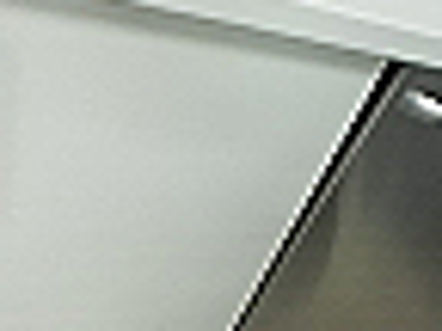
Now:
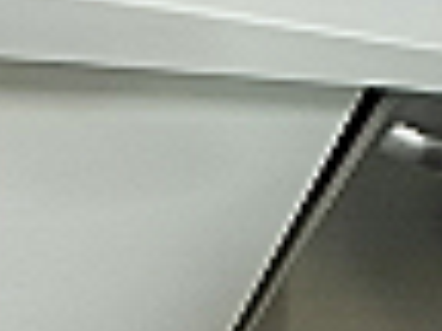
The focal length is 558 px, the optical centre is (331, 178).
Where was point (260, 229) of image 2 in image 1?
[309, 158]
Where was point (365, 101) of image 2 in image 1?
[388, 69]
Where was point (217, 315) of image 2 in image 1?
[274, 225]
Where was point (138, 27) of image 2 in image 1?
[240, 1]
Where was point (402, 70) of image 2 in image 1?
[410, 48]
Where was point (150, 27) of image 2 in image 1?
[247, 1]
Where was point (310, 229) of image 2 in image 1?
[345, 165]
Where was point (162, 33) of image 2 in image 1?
[253, 6]
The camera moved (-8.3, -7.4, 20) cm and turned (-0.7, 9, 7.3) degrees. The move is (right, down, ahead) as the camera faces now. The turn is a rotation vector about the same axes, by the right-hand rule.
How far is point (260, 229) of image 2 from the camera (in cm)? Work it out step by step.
Match in image 1: (309, 158)
Lens distortion: small
Corrected for the turn = (309, 158) rotated by (0.7, -9, -7.3) degrees = (217, 159)
Shift in y = 159 - 229 = -70 px
Pixels from centre = 159 - 178 = -19 px
Depth = (focal length * move down - pixels from centre * move ahead) / shift = (558 * (-7.4) - (-19) * 20) / (-70) = (-4129.2 - (-380)) / (-70) = -3749.2 / (-70) = 53.6 cm
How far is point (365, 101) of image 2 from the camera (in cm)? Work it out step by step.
Match in image 1: (388, 69)
Lens distortion: small
Corrected for the turn = (388, 69) rotated by (0.7, -9, -7.3) degrees = (286, 61)
Shift in x = 286 - 365 = -79 px
Pixels from centre = 286 - 331 = -45 px
Depth = (focal length * move right - pixels from centre * move ahead) / shift = (558 * (-8.3) - (-45) * 20) / (-79) = (-4631.4 - (-900)) / (-79) = -3731.4 / (-79) = 47.2 cm
